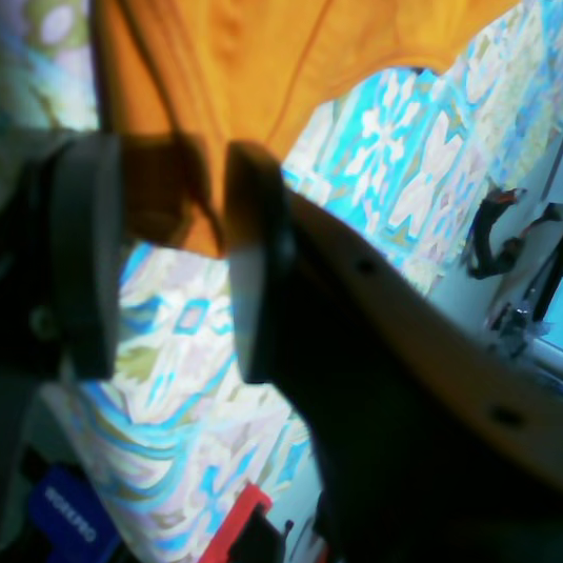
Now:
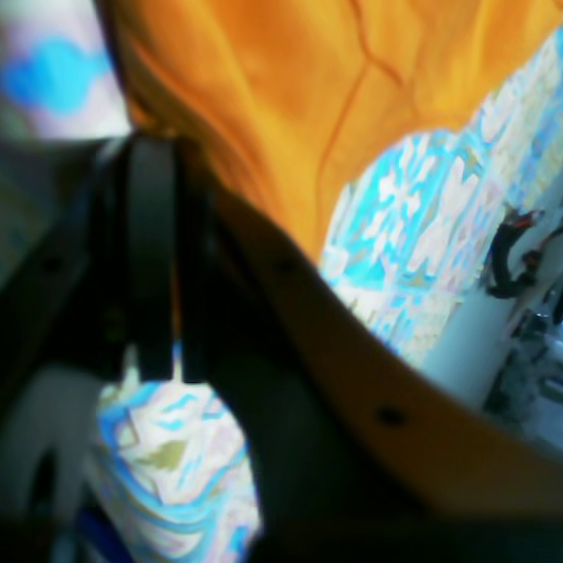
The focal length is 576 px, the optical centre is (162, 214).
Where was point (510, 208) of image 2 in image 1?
[493, 185]
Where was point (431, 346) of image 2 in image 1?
hidden
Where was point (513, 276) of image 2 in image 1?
[494, 256]
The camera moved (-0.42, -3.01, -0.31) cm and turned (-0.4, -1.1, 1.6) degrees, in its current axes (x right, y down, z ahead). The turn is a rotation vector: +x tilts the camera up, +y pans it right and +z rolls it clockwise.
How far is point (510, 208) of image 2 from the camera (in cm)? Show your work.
Same point in image 1: (493, 185)
Lens distortion: small
Corrected for the turn = (493, 185) rotated by (0.4, 1.1, -1.6) degrees = (507, 171)
Disparity in y = 171 − 208 = -37 px
Pixels from centre = 171 − 214 = -43 px
Depth = (focal length × move down − pixels from centre × move ahead) ÷ disparity = (576 × (-3.01) − (-43) × (-0.31)) ÷ (-37) = (-1733.76 − 13.33) ÷ (-37) = -1747.09 ÷ (-37) = 47.2 cm
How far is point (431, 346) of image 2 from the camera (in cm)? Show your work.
Same point in image 1: hidden, so can't triangulate
Depth by eye ≈ 43.6 cm
